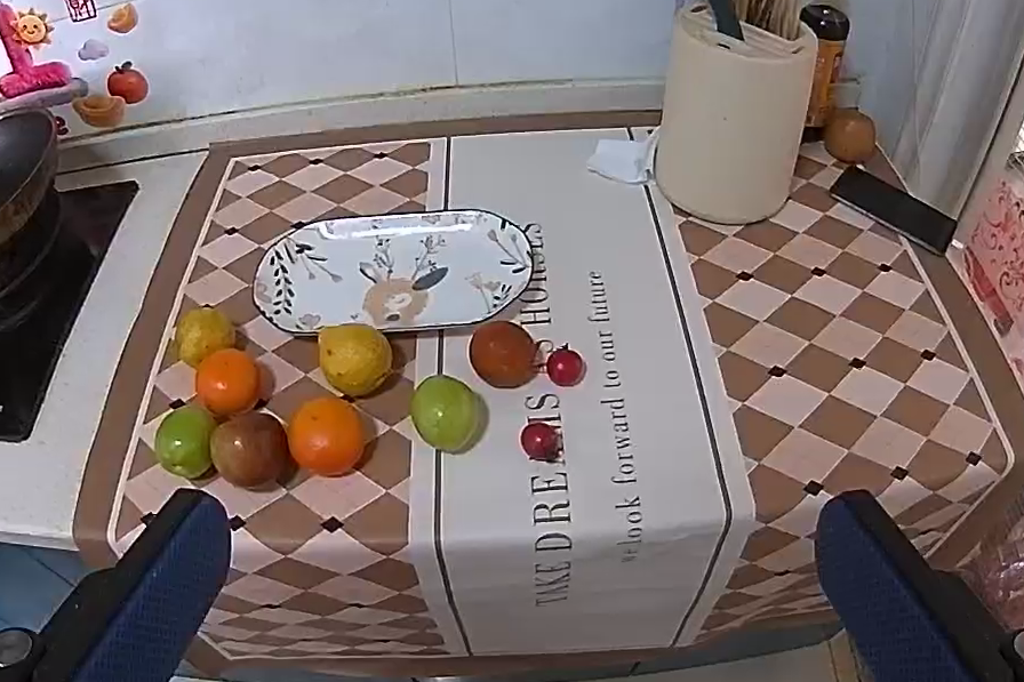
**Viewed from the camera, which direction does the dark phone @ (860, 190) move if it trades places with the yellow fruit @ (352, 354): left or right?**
left

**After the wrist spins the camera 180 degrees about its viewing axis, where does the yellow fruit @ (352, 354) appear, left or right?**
right

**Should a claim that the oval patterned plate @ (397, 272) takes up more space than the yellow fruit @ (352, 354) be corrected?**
no

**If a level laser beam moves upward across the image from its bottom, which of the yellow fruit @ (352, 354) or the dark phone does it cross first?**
the yellow fruit

